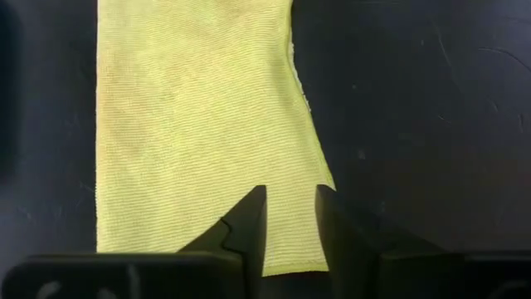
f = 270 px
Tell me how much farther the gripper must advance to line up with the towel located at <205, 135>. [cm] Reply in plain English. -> The axial distance from the jaws to the towel located at <205, 135> is 7.4 cm.
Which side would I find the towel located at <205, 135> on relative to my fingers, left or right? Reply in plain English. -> With respect to the fingers, the towel located at <205, 135> is located on the left.
